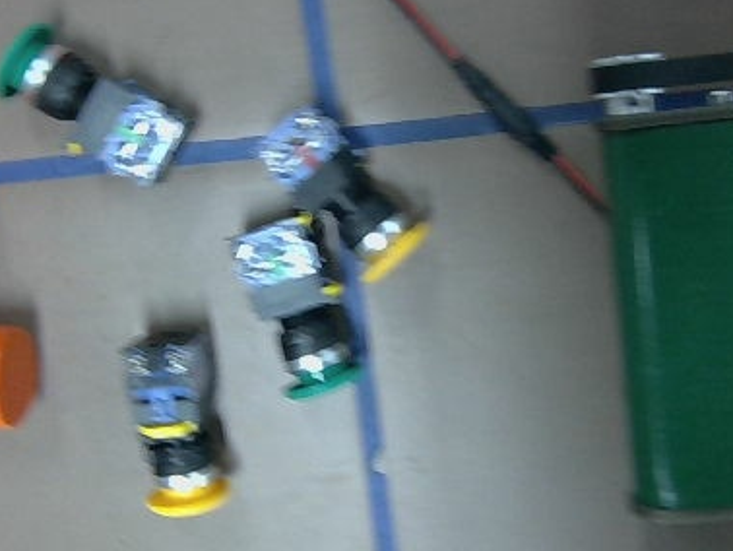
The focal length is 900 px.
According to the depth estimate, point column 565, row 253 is 0.37 m from the camera.
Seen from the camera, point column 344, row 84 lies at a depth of 0.37 m.
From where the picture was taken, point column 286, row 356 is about 0.38 m away.
